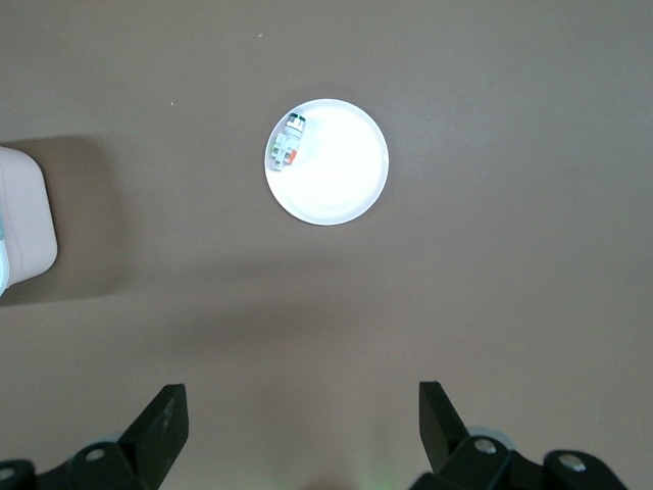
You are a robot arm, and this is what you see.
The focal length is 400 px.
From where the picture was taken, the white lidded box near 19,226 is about 53.6 centimetres away.
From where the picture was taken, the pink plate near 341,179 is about 60.2 centimetres away.
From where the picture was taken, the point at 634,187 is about 59.3 centimetres away.
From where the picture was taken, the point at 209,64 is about 58.6 centimetres away.
